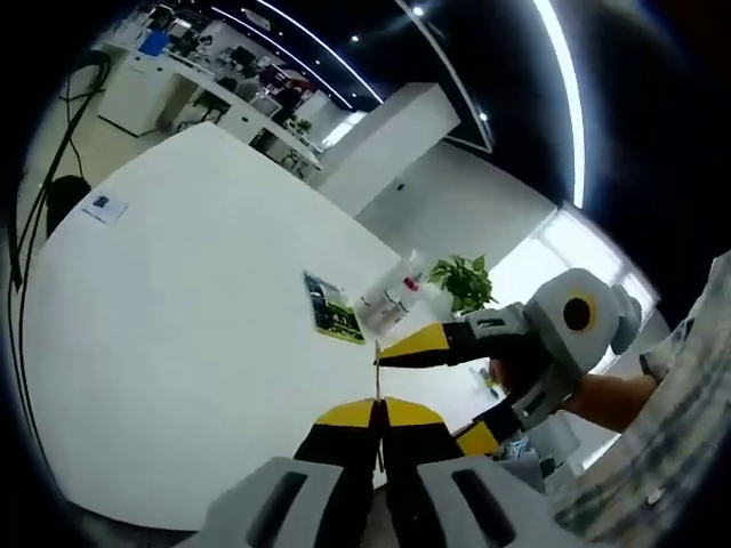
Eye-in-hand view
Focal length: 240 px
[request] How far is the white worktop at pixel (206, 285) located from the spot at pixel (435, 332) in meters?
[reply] 0.269
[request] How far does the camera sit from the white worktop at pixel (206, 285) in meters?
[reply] 0.246
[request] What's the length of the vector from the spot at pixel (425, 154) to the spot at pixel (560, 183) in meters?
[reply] 2.274
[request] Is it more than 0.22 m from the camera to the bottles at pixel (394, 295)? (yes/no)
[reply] Yes.
